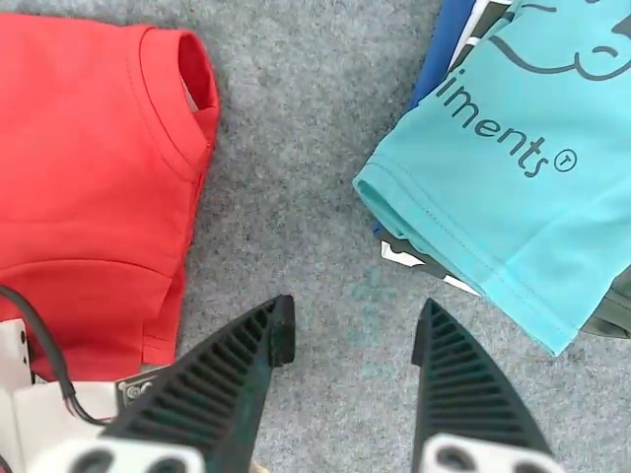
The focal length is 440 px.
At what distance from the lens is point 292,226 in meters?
0.267

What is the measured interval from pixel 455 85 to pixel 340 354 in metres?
0.171

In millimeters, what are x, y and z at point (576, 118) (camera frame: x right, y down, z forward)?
(127, -60, 225)

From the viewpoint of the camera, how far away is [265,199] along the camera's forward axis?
0.263m

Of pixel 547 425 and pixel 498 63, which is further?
pixel 547 425

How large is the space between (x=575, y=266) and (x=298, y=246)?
150 mm

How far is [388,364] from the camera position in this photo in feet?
0.946

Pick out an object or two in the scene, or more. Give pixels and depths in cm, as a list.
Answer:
- teal shirt (514, 147): 22.4 cm

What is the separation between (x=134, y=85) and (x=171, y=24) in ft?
0.170

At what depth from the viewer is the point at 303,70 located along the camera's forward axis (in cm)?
25.7

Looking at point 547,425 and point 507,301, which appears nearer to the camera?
point 507,301

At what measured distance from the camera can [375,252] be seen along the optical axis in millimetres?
278

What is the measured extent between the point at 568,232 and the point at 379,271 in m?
0.107

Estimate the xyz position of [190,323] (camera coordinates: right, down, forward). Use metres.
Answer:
(-0.080, 0.052, 0.266)

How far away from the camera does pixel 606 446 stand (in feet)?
1.065

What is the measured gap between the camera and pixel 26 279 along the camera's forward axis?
0.745ft

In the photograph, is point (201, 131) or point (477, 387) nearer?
point (477, 387)

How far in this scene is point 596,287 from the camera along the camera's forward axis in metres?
0.225
